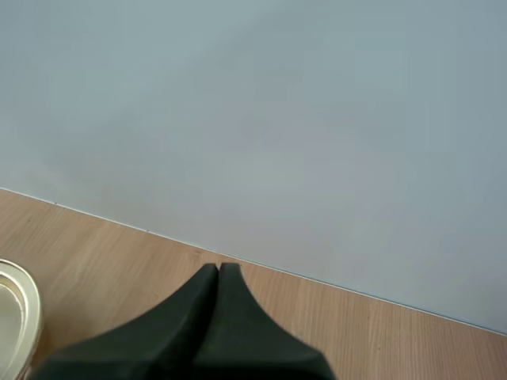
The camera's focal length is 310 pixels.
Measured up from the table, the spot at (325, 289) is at 0 mm.
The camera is 338 mm above the table.
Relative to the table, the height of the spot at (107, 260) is 0 mm.
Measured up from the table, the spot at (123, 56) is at 237 mm.
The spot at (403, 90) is 250 mm above the table.
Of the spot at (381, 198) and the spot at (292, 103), the spot at (292, 103) is higher.
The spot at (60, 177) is 69 mm above the table.
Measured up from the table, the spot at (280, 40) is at 266 mm.
